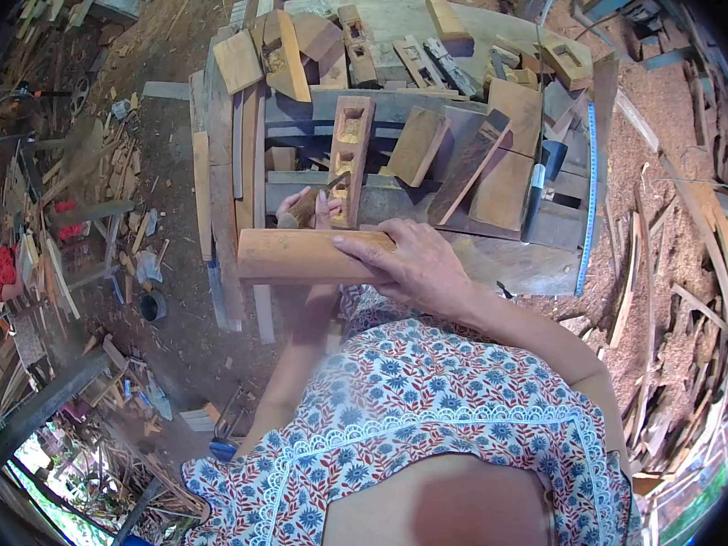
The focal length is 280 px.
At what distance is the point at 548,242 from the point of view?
514 millimetres

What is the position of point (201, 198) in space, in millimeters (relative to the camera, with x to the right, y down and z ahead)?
(-360, -168, 532)

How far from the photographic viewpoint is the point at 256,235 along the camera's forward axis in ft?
0.862

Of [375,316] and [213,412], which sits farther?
[213,412]

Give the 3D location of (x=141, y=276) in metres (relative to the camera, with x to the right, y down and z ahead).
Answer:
(-1.512, 0.020, 1.470)

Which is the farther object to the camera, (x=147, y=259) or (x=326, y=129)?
(x=147, y=259)

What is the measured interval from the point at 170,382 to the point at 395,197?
222.4cm

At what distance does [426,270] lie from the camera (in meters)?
0.266

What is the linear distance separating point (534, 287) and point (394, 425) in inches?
21.22

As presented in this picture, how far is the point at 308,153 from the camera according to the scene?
56.0 centimetres

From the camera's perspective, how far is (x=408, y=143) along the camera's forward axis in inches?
18.52

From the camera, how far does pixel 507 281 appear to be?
560 millimetres

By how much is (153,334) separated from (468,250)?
210.3 cm

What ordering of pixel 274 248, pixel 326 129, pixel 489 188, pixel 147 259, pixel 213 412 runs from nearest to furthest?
1. pixel 274 248
2. pixel 489 188
3. pixel 326 129
4. pixel 147 259
5. pixel 213 412

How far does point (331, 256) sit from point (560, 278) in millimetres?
565

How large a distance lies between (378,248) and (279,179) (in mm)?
372

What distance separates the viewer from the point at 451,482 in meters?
0.126

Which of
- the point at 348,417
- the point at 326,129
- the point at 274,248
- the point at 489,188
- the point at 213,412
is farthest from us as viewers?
the point at 213,412

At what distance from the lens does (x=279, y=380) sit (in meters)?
0.348

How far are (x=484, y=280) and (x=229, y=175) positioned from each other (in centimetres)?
59.5

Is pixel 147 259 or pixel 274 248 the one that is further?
pixel 147 259

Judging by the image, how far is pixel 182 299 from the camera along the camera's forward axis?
4.813ft

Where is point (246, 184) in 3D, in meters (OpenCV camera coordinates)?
(-0.244, -0.186, 0.531)
